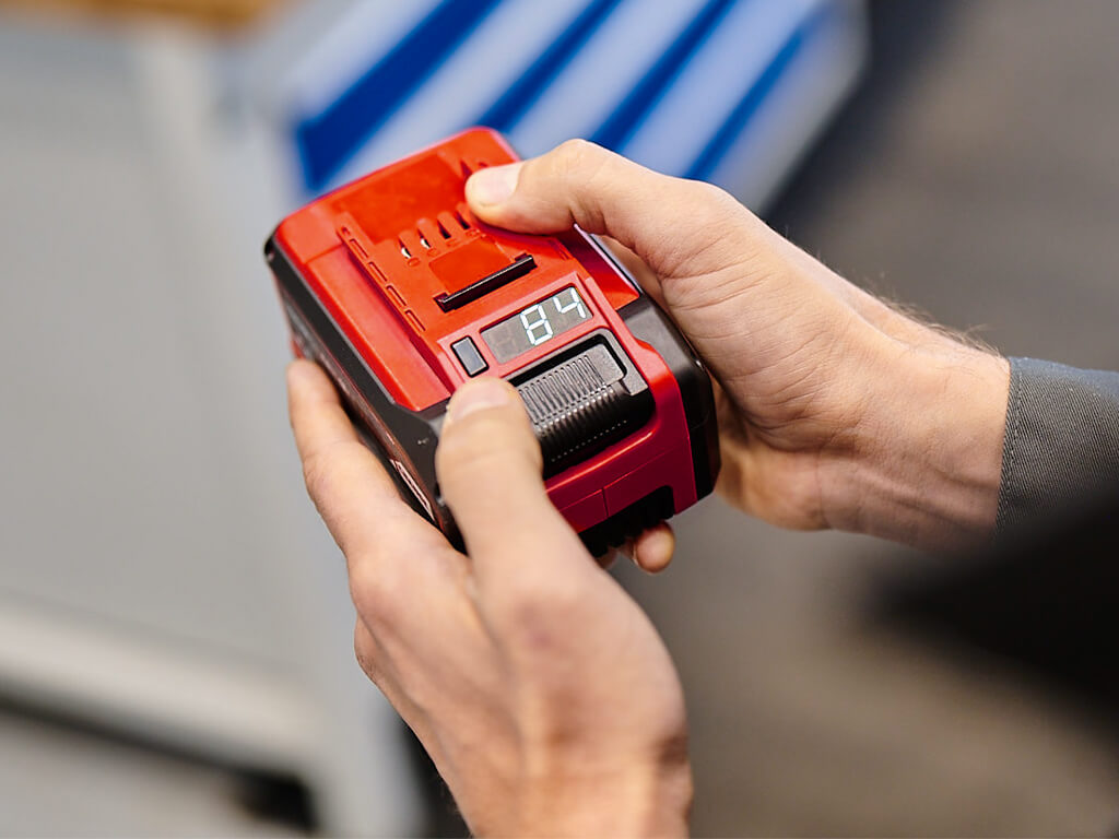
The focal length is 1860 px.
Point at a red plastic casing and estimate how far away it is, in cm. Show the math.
Location: (448, 252)
Endpoints: (330, 192), (706, 487)
Apparent size = sqrt((706 - 330)^2 + (487 - 192)^2) = 478 px
Real size ≈ 12.7 cm
Distance from the camera = focal length * real size / apparent size = 1860 * 12.7 / 478 = 49.4 cm
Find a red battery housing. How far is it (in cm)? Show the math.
Location: (494, 320)
Endpoints: (295, 213), (711, 484)
Apparent size = sqrt((711 - 295)^2 + (484 - 213)^2) = 496 px
Real size ≈ 13.0 cm
Distance from the camera = focal length * real size / apparent size = 1860 * 13.0 / 496 = 48.8 cm
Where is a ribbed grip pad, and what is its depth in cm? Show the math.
Location: (581, 408)
Endpoints: (537, 436), (643, 381)
Apparent size = sqrt((643 - 537)^2 + (436 - 381)^2) = 119 px
Real size ≈ 3.0 cm
Distance from the camera = focal length * real size / apparent size = 1860 * 3.0 / 119 = 46.9 cm
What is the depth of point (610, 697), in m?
0.429
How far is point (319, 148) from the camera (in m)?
0.702
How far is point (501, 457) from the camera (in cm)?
44.0
